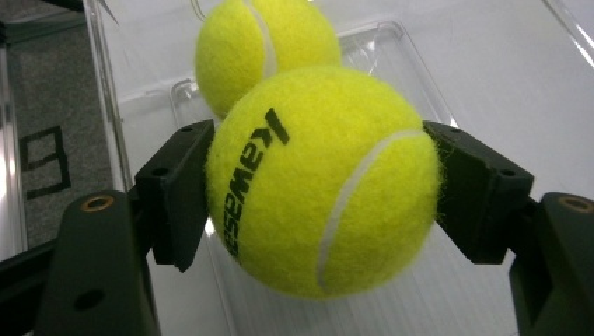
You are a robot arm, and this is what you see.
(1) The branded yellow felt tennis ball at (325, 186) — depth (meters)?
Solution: 0.072 m.
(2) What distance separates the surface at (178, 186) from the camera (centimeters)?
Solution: 7.8 cm.
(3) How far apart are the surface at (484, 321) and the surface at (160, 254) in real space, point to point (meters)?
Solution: 0.143 m.
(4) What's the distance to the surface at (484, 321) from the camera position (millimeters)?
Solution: 138 mm.
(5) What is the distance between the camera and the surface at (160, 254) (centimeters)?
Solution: 8.0 cm.
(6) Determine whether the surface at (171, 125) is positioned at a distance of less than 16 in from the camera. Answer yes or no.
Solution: Yes.
